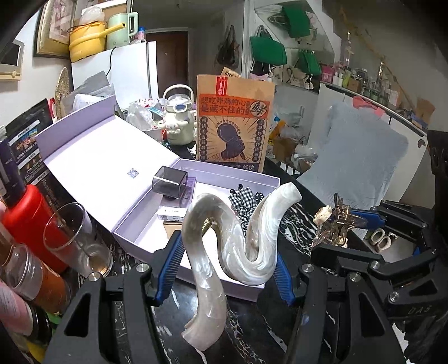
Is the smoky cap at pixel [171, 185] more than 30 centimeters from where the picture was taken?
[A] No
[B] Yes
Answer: [A] No
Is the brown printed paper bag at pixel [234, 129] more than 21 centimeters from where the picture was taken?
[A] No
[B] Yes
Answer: [B] Yes
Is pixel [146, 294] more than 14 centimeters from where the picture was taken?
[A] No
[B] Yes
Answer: [A] No
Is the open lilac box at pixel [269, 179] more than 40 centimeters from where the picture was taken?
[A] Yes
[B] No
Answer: [B] No
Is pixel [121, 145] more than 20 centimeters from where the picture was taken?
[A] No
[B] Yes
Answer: [B] Yes
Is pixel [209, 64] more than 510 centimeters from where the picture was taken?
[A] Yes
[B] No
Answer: [B] No
